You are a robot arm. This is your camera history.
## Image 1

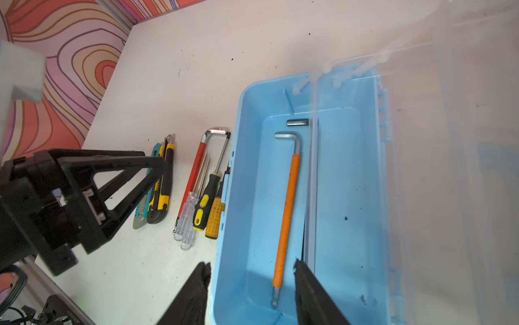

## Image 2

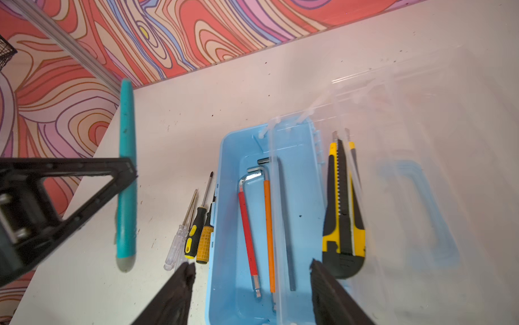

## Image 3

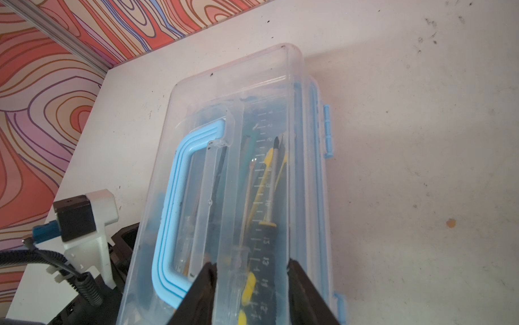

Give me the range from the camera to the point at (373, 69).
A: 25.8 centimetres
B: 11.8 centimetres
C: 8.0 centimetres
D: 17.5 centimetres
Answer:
A
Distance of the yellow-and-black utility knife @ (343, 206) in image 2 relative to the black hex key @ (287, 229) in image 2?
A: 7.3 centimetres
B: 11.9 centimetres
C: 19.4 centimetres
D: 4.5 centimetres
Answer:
B
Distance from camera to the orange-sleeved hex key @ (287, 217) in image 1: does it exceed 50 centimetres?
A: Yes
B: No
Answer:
B
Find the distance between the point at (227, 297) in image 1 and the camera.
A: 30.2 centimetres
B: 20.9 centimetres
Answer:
B
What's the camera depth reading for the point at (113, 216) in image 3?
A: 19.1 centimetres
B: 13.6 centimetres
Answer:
A
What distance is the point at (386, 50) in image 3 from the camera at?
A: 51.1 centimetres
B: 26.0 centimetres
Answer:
B
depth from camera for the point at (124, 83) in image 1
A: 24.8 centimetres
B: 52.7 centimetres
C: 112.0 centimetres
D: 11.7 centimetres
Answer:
B
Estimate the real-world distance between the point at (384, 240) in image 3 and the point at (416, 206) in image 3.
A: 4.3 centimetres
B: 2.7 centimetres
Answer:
A
